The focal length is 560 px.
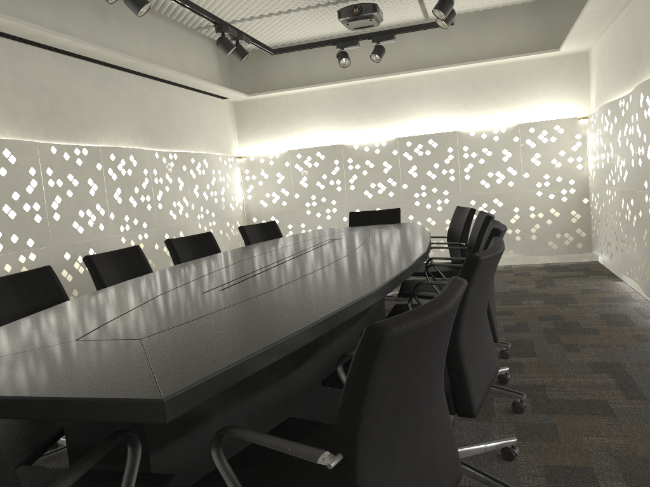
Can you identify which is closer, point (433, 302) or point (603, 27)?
point (433, 302)

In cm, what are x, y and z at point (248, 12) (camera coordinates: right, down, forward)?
(-65, -196, 478)

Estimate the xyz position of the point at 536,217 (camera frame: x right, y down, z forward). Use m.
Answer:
(2.08, -0.26, 5.53)

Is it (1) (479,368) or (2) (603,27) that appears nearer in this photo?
(1) (479,368)

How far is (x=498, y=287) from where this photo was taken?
4724 millimetres

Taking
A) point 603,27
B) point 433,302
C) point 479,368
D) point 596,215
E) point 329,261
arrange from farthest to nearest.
point 596,215
point 603,27
point 329,261
point 479,368
point 433,302

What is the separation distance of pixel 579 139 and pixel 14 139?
4718 mm

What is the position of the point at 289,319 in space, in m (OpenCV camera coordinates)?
(-0.09, 0.18, 1.36)

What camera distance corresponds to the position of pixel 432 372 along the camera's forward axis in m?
1.05

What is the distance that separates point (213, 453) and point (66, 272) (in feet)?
10.3

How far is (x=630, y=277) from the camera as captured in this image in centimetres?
408

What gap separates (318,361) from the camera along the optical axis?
6.42 feet

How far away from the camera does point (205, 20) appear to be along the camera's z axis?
4874 mm

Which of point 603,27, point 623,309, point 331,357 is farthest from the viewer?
point 603,27

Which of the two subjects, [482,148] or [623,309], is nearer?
[623,309]

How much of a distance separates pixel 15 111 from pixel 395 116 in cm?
368

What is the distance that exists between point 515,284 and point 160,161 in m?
3.20

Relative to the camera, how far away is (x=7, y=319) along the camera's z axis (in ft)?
6.49

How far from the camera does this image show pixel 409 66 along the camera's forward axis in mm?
5827

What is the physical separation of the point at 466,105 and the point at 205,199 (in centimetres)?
279

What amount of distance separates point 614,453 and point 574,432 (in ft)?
0.59

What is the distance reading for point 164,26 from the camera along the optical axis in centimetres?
507

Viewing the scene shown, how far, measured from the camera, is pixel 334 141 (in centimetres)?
614
